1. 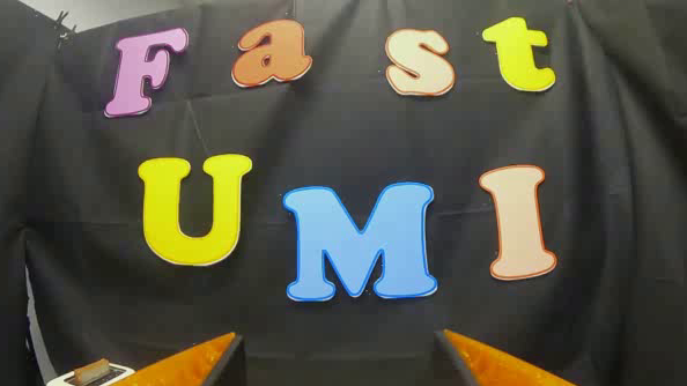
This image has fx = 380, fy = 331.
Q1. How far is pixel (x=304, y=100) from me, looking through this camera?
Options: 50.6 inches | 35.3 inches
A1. 35.3 inches

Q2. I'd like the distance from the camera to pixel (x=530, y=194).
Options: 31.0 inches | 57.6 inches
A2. 31.0 inches

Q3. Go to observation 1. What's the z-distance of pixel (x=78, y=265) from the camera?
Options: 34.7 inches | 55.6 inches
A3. 34.7 inches

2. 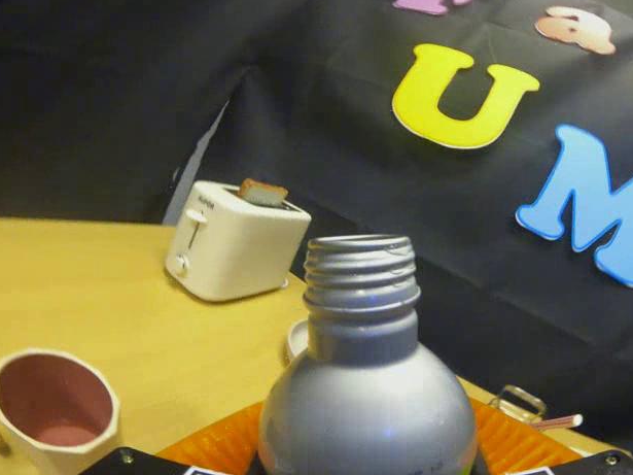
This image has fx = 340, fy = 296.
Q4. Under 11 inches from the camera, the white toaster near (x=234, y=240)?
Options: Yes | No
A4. No

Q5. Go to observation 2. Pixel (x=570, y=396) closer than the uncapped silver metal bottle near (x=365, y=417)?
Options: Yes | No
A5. No

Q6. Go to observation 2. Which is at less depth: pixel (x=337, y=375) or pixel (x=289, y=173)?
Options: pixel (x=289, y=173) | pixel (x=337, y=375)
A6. pixel (x=337, y=375)

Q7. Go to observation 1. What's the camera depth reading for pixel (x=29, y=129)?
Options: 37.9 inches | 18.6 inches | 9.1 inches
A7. 37.9 inches

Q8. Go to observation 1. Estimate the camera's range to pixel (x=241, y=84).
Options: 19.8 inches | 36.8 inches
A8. 36.8 inches

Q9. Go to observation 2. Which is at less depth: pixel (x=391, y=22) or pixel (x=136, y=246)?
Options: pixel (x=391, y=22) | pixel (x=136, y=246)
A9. pixel (x=136, y=246)

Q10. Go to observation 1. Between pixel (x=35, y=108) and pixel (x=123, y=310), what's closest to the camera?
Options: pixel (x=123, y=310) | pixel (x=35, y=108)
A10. pixel (x=123, y=310)

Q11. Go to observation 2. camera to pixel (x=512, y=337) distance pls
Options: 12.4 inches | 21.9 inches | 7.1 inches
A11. 21.9 inches

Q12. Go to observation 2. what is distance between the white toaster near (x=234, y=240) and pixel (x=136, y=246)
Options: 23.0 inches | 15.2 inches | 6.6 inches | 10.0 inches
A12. 10.0 inches

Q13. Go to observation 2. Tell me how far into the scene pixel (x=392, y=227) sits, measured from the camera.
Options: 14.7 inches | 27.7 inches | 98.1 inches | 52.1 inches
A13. 27.7 inches

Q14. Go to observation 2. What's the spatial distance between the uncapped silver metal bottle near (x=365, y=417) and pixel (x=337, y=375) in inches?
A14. 0.6 inches

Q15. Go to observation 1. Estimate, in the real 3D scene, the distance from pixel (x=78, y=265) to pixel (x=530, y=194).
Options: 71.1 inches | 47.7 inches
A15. 47.7 inches

